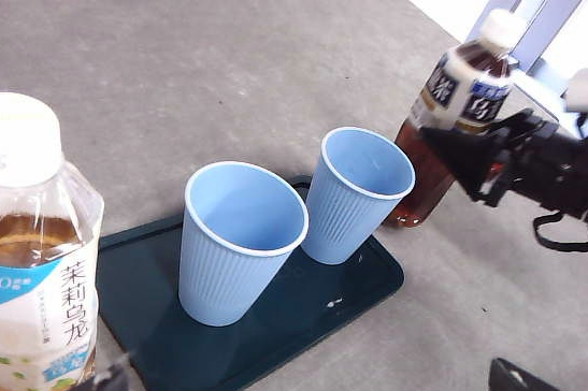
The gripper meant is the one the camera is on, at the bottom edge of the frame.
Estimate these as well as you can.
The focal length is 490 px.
### In this wrist-cam shot, is the pale bottle seen at x=26, y=259 right of the fingers?
No.

### Check whether the dark bottle seen at x=455, y=119 lies right of the TCP.
Yes.

### right of the claw: the tray seen at x=271, y=323?
No.

### how far do I still have to push forward to be even with the pale bottle seen at x=26, y=259
Measure in inches. Digits only.
2.5

### In the end effector frame, what up/down move lines me up with the pale bottle seen at x=26, y=259 (inches)? Digits only. Positive means up.
0.3

### Going 6in along the direction the fingers point: short of the dark bottle seen at x=455, y=119 still?
Yes.

### By how much should the gripper move forward to bring its tips level with the tray seen at x=271, y=323 (inches)? Digits only.
9.7

### In this wrist-cam shot, should you move up or down to point straight at the dark bottle seen at x=455, y=119?
up

